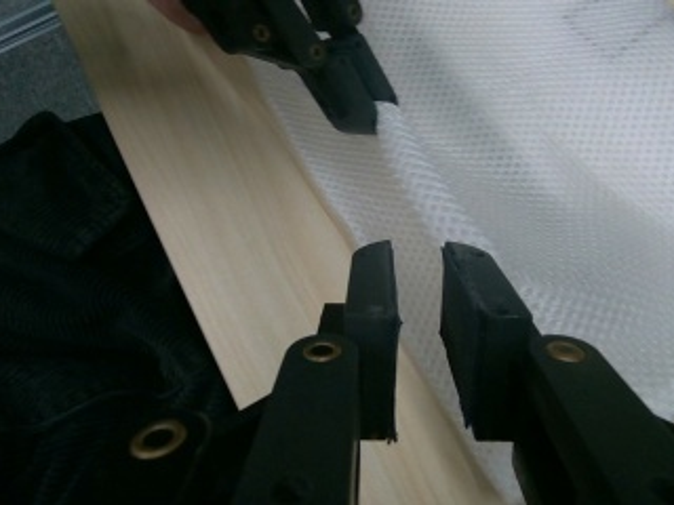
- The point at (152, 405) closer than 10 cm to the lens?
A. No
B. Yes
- A
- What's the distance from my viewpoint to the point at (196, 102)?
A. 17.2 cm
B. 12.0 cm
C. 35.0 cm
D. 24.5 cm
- D
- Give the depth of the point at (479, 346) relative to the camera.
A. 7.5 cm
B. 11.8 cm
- A
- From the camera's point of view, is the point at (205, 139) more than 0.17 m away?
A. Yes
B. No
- A
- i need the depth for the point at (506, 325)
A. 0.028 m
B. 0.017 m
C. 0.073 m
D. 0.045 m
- C
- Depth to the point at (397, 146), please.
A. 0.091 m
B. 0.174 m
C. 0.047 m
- B
